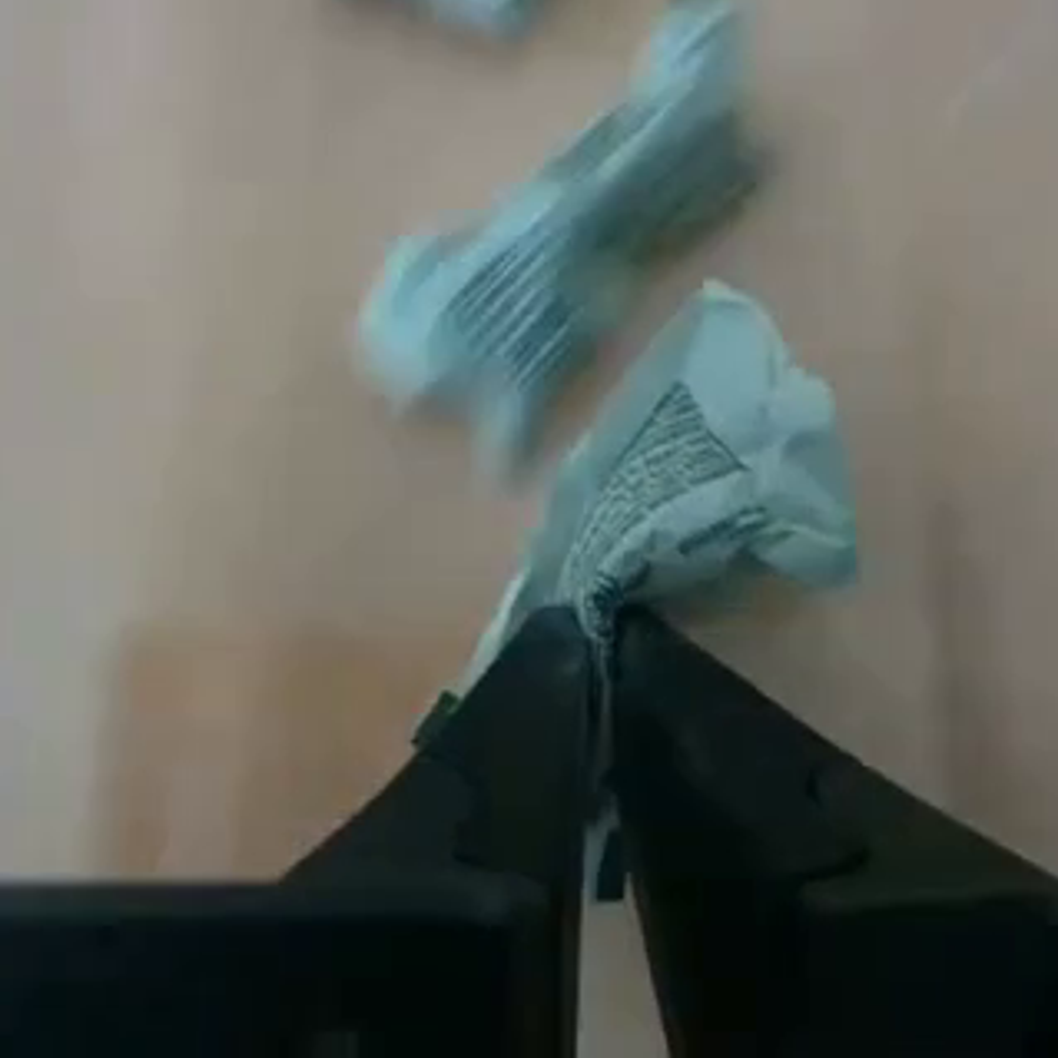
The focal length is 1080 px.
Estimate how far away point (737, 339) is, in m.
0.109
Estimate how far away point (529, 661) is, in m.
0.092
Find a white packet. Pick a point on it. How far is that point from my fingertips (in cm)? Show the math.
Where the fingertips would meet: at (599, 658), depth ≈ 11.0 cm
White packet: at (495, 306), depth ≈ 10.7 cm
Forward = object depth − fingertip depth = 10.7 − 11.0 = -0.3 cm
Right of the fingertips ≈ -1.1 cm
Down from the fingertips ≈ -3.5 cm
Straight-line distance = √(forward² + right² + down²) = √((-0.3)² + (-1.1)² + (-3.5)²) = 3.7 cm
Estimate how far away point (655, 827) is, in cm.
8.3
